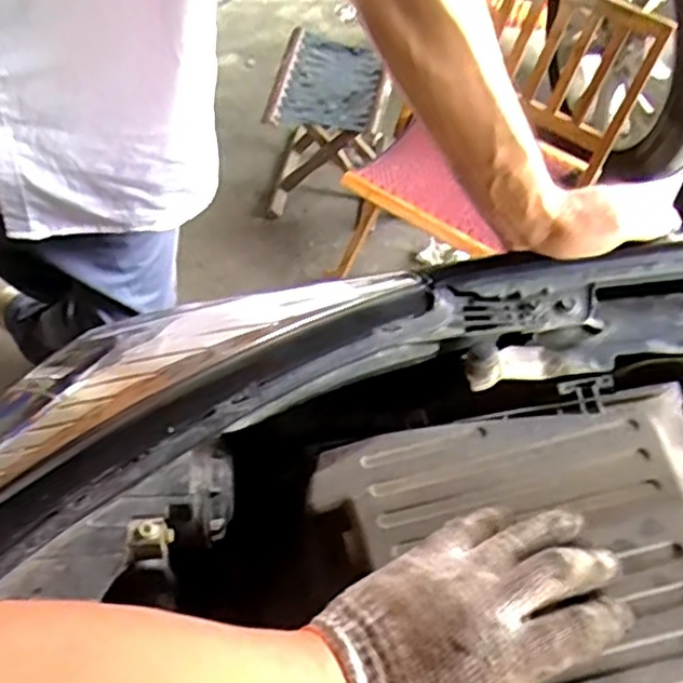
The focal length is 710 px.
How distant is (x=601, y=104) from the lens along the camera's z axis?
1.669 metres

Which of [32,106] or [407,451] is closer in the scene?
[407,451]

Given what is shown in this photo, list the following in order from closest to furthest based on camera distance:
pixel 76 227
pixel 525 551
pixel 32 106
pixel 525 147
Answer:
pixel 525 551
pixel 525 147
pixel 32 106
pixel 76 227

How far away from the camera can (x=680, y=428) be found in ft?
1.655

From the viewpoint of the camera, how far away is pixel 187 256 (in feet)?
5.343

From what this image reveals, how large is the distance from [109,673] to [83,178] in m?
0.555

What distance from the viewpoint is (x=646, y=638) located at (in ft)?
1.301

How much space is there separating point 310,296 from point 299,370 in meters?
0.059

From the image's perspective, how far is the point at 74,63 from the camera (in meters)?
0.589

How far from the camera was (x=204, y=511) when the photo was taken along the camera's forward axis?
52.6 centimetres

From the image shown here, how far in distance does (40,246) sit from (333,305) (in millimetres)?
402

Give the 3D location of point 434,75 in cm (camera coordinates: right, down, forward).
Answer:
(6.3, -18.0, 48.2)

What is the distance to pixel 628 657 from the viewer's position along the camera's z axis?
0.393 metres

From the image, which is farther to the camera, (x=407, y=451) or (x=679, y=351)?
(x=679, y=351)

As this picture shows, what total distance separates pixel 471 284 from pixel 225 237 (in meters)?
1.185

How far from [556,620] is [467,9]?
0.381 metres

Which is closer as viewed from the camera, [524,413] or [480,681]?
[480,681]

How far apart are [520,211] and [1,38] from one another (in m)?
0.416

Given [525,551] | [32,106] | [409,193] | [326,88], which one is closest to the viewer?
[525,551]

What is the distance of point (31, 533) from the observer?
0.457 meters

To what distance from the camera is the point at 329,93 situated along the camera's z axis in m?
1.550

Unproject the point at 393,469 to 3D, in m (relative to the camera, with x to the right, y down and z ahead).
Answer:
(0.037, 0.089, 0.498)

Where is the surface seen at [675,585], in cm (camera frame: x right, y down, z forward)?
(19.3, 14.1, 41.3)
